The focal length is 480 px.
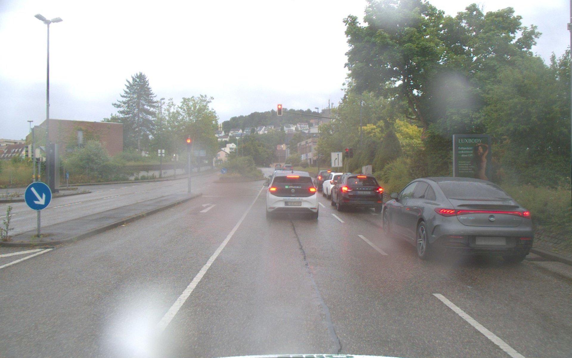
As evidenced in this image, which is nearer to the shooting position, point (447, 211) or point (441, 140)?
point (447, 211)

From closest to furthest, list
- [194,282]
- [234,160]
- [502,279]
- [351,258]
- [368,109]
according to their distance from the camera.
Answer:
[194,282] < [502,279] < [351,258] < [234,160] < [368,109]

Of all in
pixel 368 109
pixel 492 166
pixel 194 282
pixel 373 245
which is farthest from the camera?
pixel 368 109

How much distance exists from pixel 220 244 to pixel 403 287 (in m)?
4.84

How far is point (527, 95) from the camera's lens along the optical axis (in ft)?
48.6

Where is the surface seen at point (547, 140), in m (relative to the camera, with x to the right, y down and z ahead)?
(7.69, -1.02, 14.40)

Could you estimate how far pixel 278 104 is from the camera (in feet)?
139

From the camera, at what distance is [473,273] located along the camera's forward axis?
787cm

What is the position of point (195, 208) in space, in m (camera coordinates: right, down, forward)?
(-3.92, 1.28, 19.80)

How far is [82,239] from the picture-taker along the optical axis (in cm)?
1072

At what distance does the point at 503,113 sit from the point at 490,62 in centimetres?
824

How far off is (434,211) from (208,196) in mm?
21076

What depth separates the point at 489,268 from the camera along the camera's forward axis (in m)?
8.11

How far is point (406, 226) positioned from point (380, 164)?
96.7ft

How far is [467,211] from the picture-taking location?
8.14 metres

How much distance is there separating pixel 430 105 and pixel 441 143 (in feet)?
6.90

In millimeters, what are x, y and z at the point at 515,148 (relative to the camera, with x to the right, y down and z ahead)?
(7119, -829, 15252)

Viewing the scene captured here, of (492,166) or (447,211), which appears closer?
(447,211)

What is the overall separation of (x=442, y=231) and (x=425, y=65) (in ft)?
45.4

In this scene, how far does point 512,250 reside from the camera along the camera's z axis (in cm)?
813

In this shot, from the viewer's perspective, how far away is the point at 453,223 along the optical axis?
27.0 ft

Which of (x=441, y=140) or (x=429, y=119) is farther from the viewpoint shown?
(x=429, y=119)

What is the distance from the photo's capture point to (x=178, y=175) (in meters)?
74.3
